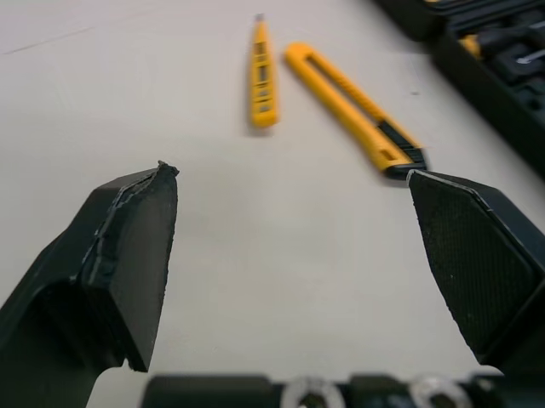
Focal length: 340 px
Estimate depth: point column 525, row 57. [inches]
10.8
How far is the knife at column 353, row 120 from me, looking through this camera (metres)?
0.244
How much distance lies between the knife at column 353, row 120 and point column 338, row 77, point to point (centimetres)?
4.3
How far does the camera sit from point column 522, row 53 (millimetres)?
277
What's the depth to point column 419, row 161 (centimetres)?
22.6
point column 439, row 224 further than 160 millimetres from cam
no
